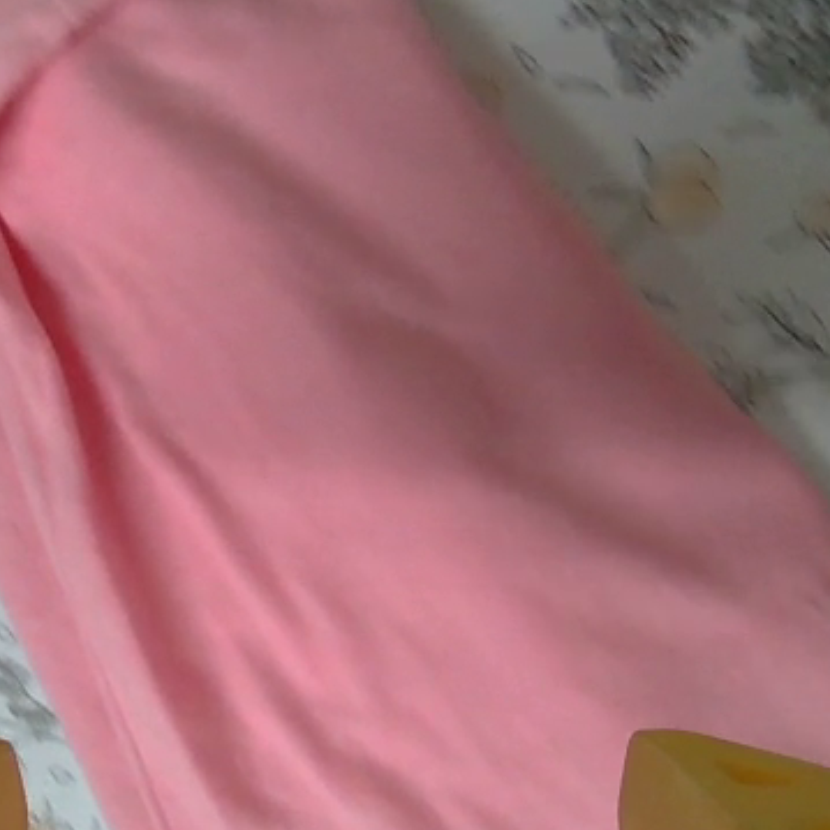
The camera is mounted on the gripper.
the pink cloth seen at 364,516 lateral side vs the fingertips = right
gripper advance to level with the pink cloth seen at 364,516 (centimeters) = 9
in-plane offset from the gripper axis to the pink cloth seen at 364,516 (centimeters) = right: 1 / down: 2
